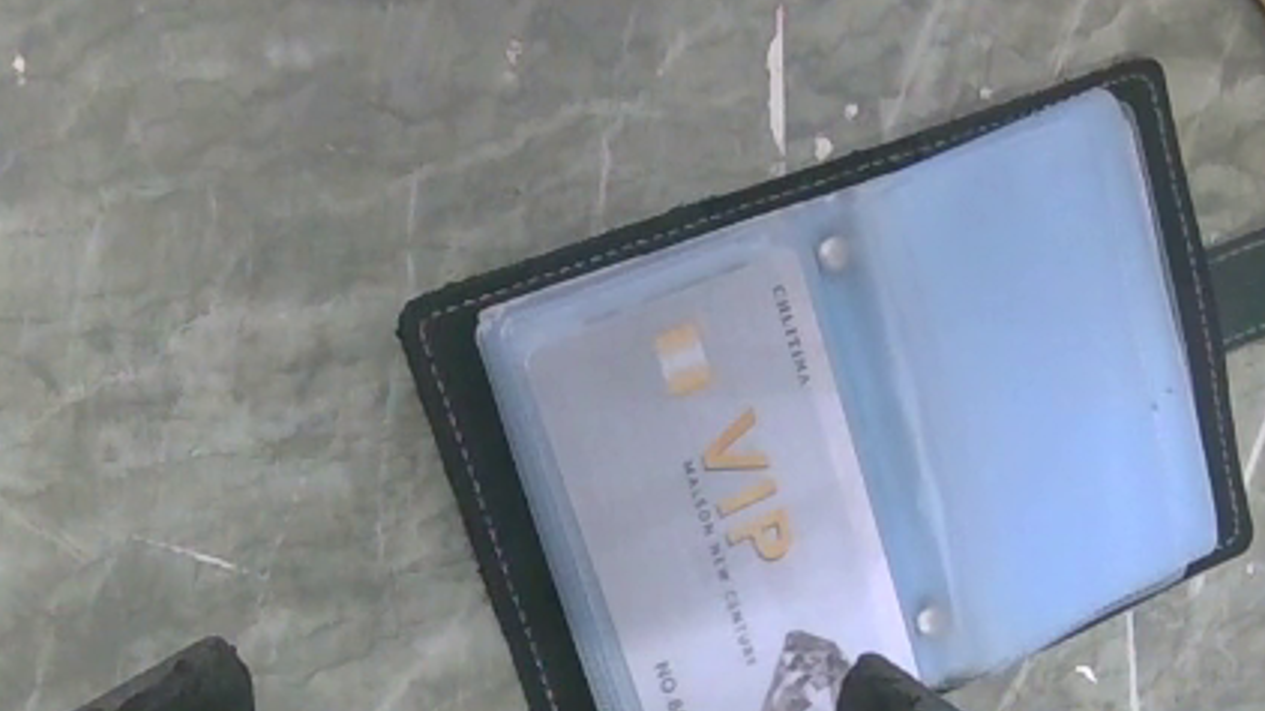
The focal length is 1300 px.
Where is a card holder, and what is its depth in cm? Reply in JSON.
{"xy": [837, 403], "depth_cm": 22.9}
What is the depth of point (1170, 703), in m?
0.28
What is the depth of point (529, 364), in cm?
20.9
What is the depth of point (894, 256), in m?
0.23
